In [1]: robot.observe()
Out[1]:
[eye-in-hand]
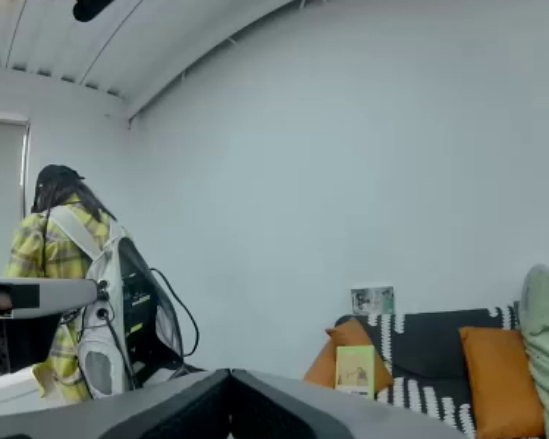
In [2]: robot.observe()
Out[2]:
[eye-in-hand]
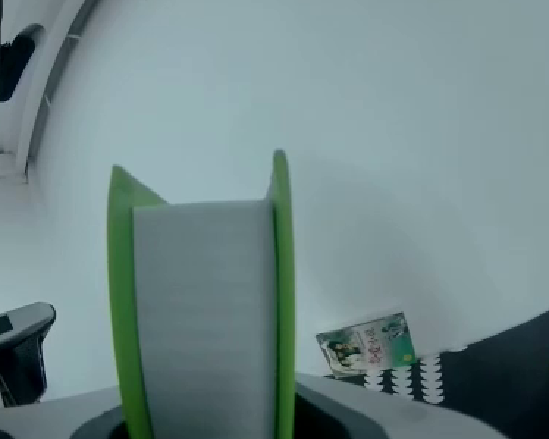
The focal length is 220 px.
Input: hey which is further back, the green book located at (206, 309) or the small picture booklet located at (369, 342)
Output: small picture booklet
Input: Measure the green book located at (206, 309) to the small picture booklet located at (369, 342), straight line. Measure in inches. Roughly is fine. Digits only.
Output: 21
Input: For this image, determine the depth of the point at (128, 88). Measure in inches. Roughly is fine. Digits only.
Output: 29
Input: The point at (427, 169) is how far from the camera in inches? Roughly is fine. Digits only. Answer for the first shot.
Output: 40
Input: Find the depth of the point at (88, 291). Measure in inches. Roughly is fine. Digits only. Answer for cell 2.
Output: 42
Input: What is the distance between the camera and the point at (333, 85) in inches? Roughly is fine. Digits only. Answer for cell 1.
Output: 50
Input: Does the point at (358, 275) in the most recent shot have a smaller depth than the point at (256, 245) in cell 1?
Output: yep
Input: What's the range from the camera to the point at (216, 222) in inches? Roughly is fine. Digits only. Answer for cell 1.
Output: 63
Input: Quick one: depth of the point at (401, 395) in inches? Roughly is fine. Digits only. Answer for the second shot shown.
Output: 15
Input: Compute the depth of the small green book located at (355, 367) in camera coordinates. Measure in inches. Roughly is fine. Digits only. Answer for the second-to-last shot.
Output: 31
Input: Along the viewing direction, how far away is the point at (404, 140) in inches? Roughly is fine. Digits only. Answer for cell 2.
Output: 17
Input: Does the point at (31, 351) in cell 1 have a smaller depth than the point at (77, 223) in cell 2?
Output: yep
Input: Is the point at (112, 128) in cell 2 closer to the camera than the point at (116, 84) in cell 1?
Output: yep
